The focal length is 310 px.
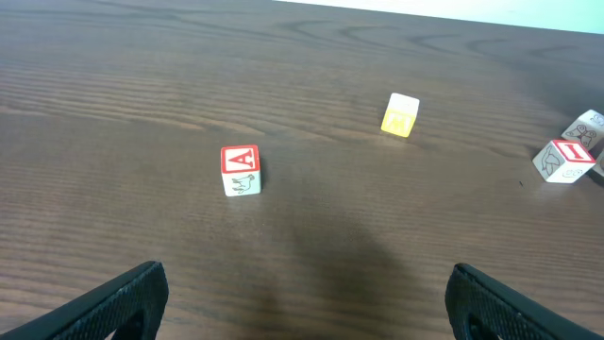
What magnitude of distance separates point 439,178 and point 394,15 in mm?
372

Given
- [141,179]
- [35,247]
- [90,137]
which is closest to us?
[35,247]

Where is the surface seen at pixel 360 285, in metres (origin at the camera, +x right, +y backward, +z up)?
(0.041, -0.219, -0.082)

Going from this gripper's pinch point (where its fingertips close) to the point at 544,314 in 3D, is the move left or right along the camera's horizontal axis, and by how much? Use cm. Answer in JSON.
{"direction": "right", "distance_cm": 5.1}

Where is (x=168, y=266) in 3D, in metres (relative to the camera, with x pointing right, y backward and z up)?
(-0.097, -0.217, -0.068)

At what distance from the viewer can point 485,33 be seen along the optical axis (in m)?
0.519

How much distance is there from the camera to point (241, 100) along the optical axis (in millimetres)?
347

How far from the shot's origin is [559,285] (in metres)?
0.230

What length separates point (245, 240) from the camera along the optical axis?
235 mm

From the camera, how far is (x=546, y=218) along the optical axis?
0.271m

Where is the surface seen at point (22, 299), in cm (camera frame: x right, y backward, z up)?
(-18.1, -19.6, -8.3)

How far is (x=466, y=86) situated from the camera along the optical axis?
0.404 meters

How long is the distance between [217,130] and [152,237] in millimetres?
125

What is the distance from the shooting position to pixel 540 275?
23.5cm

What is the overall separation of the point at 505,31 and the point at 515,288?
1.609 ft

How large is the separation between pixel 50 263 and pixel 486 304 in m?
0.263

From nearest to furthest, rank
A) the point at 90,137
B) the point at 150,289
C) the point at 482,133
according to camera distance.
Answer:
the point at 150,289, the point at 90,137, the point at 482,133

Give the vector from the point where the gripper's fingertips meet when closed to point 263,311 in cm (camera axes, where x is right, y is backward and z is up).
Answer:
(-2.6, -10.8, -6.0)

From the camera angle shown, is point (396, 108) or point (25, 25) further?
point (25, 25)

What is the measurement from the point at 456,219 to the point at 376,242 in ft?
0.258

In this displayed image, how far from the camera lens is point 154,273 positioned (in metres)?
0.089

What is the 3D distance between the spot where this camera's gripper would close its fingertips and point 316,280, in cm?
13.2

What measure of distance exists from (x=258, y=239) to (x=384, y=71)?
29.3 centimetres

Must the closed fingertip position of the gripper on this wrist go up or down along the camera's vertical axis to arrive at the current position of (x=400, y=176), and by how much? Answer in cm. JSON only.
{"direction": "up", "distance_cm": 2.9}

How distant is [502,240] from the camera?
0.253 metres

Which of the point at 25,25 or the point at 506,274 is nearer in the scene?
the point at 506,274
